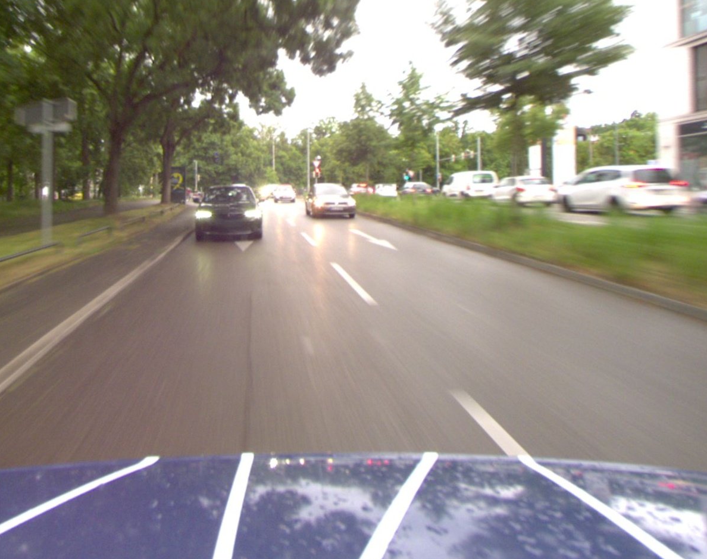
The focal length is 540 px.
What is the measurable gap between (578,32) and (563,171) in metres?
36.2

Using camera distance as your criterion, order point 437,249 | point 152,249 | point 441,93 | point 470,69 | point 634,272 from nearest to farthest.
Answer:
point 634,272 < point 152,249 < point 437,249 < point 470,69 < point 441,93

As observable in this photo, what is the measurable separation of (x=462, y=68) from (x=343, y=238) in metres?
5.36

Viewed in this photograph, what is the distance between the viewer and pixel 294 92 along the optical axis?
29145mm

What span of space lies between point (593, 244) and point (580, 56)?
4711mm

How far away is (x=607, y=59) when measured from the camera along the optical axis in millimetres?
11127

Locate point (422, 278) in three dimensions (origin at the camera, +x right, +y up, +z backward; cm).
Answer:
(101, 7, -943)

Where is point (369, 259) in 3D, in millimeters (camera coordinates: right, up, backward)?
(205, 441, -11243)

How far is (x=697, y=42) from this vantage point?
95.6 feet

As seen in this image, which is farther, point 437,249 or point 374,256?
point 437,249

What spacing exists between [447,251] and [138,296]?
287 inches

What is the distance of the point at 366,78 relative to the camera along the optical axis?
29294 mm

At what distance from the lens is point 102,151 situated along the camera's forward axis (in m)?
33.6

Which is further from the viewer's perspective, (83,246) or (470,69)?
(470,69)

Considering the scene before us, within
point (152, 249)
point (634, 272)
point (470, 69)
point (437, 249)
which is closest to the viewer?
point (634, 272)

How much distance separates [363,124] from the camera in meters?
28.4

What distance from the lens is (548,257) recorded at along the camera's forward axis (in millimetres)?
10183

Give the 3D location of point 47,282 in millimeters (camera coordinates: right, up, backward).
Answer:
(-4858, -104, -7937)

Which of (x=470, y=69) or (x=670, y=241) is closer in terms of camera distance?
(x=670, y=241)

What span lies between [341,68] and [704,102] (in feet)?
67.1

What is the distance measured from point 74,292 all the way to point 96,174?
31.6m

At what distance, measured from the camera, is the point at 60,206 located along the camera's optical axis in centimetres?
2402

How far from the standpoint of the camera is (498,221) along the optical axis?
1363 centimetres
